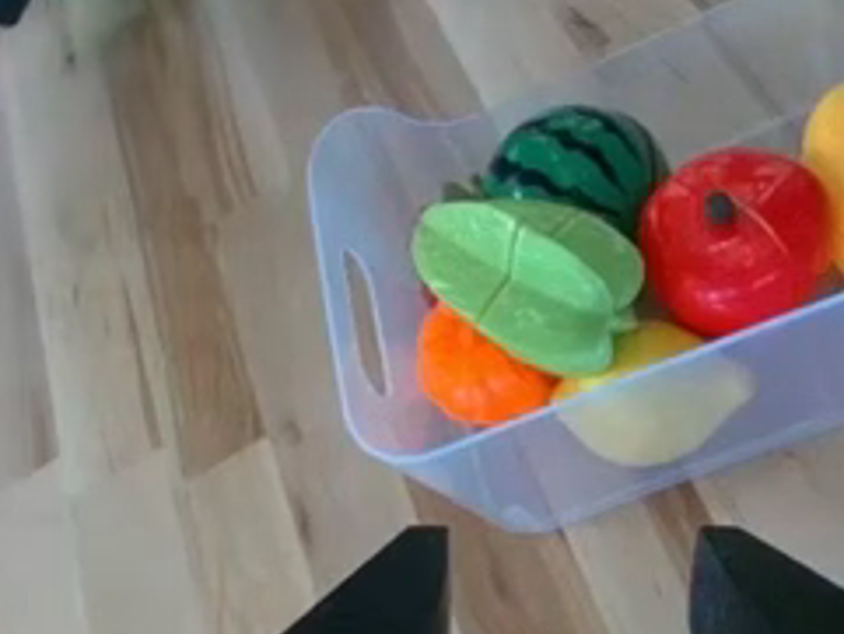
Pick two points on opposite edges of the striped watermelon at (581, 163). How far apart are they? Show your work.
Physical size ≈ 4.9 cm
Endpoints: (507, 141), (654, 186)
Apparent size = √((654 - 507)² + (186 - 141)²) = 154 px
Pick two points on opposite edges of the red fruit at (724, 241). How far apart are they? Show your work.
Physical size ≈ 5.3 cm
Endpoints: (649, 267), (825, 208)
Apparent size = √((825 - 649)² + (267 - 208)²) = 186 px
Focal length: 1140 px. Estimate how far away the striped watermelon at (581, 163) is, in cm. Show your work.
Distance from the camera = focal length × physical size / apparent size = 1140 × 4.9 / 154 = 36.3 cm
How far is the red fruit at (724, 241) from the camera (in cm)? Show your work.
Distance from the camera = focal length × physical size / apparent size = 1140 × 5.3 / 186 = 32.5 cm
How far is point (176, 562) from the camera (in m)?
0.416
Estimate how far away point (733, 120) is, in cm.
41.3
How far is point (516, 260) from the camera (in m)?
0.321
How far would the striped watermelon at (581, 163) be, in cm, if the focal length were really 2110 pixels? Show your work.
Distance from the camera = focal length × physical size / apparent size = 2110 × 4.9 / 154 = 67.1 cm
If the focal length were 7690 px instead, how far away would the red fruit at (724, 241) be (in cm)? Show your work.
Distance from the camera = focal length × physical size / apparent size = 7690 × 5.3 / 186 = 219.1 cm
